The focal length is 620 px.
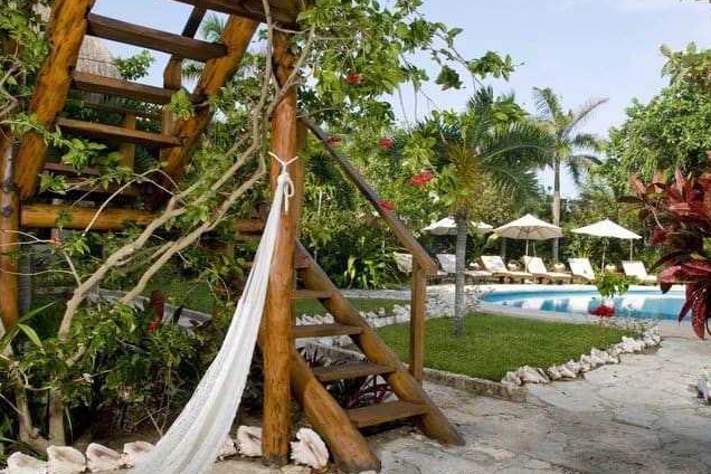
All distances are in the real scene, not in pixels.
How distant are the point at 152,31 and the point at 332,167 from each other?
20.4 ft

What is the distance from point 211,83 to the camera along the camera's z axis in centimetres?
336

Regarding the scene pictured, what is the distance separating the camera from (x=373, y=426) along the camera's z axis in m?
3.34

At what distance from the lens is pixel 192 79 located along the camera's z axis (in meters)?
16.9

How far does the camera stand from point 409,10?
2.48 m

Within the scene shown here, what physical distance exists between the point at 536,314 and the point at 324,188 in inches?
156

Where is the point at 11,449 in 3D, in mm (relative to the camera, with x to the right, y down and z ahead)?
(-1550, 960, 2831)

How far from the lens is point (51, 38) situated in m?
2.71

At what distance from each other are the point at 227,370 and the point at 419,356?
1.33 metres

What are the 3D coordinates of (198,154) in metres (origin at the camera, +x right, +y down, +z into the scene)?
(-0.75, -0.39, 2.97)

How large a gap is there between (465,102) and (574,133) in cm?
1525

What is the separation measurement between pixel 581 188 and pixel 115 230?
62.1 ft

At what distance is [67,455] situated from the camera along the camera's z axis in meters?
2.62

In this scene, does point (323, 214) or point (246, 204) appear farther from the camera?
point (323, 214)

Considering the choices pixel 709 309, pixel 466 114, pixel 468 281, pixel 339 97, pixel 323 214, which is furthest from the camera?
pixel 468 281

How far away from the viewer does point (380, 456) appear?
2971mm

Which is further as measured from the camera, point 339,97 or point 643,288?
point 643,288

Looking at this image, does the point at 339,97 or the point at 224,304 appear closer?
the point at 339,97

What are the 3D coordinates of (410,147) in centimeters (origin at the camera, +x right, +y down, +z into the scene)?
(25, -40, 273)

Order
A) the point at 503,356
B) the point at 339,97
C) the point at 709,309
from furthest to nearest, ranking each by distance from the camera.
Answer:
the point at 503,356, the point at 339,97, the point at 709,309

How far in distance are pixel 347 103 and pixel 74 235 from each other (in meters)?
1.49

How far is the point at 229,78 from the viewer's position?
336cm

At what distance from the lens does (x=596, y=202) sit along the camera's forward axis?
19.2m
